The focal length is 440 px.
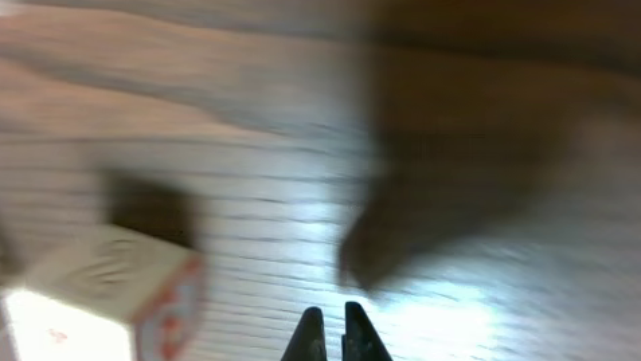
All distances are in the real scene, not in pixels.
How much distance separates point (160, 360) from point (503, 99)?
9.2 centimetres

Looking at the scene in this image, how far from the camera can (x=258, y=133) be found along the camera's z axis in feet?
0.311

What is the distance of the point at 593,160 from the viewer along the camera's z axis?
3.05 inches

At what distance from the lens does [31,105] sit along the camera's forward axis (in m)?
0.111

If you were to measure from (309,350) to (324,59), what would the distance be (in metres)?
0.053

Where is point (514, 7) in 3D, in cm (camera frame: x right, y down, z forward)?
(3.2, -2.9, 7.2)

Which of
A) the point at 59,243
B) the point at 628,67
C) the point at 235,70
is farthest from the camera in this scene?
the point at 59,243

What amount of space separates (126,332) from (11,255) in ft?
0.264

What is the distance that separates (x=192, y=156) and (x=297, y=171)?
26mm

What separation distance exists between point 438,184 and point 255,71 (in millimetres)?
44

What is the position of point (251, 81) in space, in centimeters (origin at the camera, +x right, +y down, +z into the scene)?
(-1.4, -2.1, 9.0)

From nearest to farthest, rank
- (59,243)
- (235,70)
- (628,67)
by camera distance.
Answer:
(628,67), (235,70), (59,243)

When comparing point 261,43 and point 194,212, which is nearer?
point 261,43

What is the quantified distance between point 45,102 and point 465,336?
0.385 feet

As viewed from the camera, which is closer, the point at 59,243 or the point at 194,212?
the point at 194,212

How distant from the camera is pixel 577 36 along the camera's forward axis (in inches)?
2.78

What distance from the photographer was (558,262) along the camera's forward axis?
8.7 centimetres

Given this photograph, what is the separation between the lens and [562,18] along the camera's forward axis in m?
0.070

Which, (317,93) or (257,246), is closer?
(317,93)

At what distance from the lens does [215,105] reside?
9.5 centimetres

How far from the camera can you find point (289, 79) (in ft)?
0.289

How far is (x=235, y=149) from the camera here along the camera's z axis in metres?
0.098

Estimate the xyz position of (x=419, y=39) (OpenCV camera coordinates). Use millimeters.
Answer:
(18, -25, 78)
